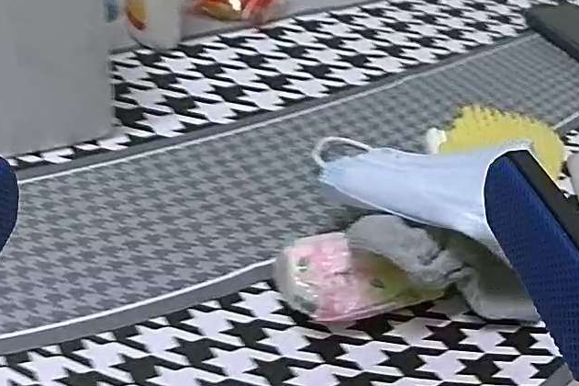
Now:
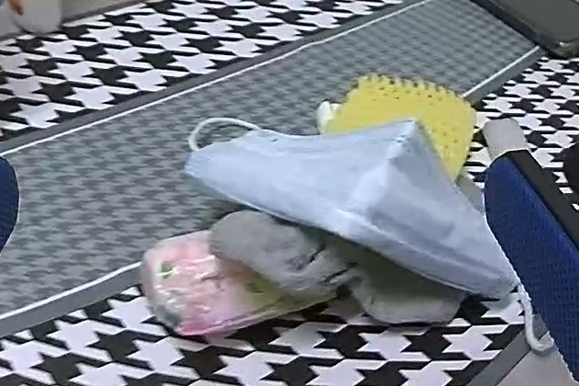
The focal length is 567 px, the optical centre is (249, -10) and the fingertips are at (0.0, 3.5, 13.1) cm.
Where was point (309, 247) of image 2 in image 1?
[433, 247]
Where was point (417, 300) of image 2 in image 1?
[513, 301]
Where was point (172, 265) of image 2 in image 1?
[308, 260]
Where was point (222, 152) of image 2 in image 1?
[352, 164]
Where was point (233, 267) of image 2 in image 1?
[364, 264]
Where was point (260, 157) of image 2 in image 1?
[388, 170]
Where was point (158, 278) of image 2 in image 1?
[295, 272]
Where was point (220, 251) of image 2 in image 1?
[359, 247]
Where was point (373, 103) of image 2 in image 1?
[478, 131]
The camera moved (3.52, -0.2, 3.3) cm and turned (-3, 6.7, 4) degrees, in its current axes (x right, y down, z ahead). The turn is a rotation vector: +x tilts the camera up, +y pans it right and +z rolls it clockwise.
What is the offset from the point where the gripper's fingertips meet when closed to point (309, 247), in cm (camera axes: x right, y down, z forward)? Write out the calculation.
In image 1: (433, 247)
Lens distortion: too large to triangulate
Estimated depth ≈ 17.7 cm
Right of the camera ≈ 2.0 cm
Down from the camera ≈ 8.7 cm
From the fingertips = (right, down, depth) − fingertips = (2.0, 8.7, 17.7) − (0.0, 3.5, 13.1) = (2.0, 5.2, 4.6) cm
If I closed now, would that point be between the fingertips? no
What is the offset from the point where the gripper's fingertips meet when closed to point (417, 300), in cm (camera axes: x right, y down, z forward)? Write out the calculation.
In image 1: (513, 301)
Lens distortion: too large to triangulate
Estimated depth ≈ 18.5 cm
Right of the camera ≈ 6.4 cm
Down from the camera ≈ 11.8 cm
From the fingertips = (right, down, depth) − fingertips = (6.4, 11.8, 18.5) − (0.0, 3.5, 13.1) = (6.4, 8.3, 5.4) cm
If I closed now, would that point be between the fingertips? no
